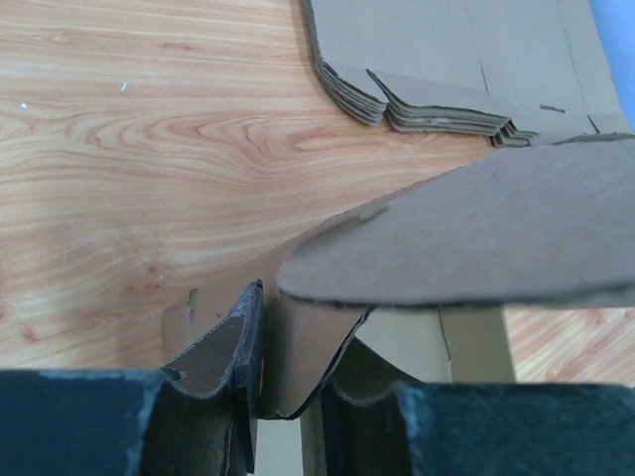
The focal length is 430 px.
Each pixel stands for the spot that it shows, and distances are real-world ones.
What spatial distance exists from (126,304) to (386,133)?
28.8 centimetres

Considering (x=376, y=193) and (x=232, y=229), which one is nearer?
(x=232, y=229)

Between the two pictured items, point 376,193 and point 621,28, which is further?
point 621,28

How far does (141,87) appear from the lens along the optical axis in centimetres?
29.4

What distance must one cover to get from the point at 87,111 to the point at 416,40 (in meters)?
0.341

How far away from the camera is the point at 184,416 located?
1.57 inches

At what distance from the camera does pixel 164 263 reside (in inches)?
10.89

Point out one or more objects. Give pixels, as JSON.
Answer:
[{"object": "overhanging lid", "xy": [532, 223]}]

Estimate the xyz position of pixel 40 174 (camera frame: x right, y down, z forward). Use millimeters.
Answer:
(-168, -39, 246)

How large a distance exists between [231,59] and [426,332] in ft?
0.931

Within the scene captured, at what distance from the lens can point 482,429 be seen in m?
0.033

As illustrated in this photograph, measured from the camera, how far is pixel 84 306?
0.801 ft

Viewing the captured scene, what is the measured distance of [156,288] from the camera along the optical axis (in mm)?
270

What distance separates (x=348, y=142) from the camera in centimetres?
39.4

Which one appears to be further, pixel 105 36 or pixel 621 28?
pixel 621 28

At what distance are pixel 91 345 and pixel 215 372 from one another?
0.207 m

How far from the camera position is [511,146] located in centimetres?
52.2

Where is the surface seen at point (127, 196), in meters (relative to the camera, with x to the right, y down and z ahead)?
(-0.125, -0.027, 0.273)
